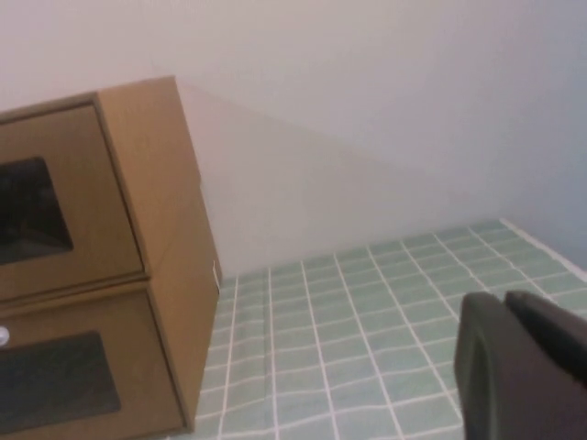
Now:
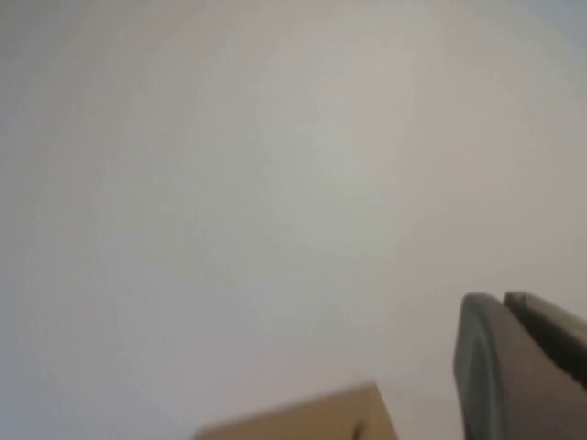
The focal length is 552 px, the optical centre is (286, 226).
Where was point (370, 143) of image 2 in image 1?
out of view
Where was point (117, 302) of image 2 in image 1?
out of view
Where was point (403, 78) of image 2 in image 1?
out of view
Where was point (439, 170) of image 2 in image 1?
out of view
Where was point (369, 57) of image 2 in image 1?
out of view
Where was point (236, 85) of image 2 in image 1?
out of view
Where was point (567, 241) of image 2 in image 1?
out of view
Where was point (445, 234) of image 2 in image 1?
out of view
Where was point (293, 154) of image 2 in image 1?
out of view
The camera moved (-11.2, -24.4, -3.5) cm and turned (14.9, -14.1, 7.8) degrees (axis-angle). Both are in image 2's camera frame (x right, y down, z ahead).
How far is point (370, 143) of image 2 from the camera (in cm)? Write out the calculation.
Match in image 1: out of view, so can't triangulate
Estimated depth ≈ 72.9 cm
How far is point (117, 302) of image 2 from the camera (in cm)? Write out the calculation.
Match in image 1: out of view, so can't triangulate
Estimated depth ≈ 70.2 cm
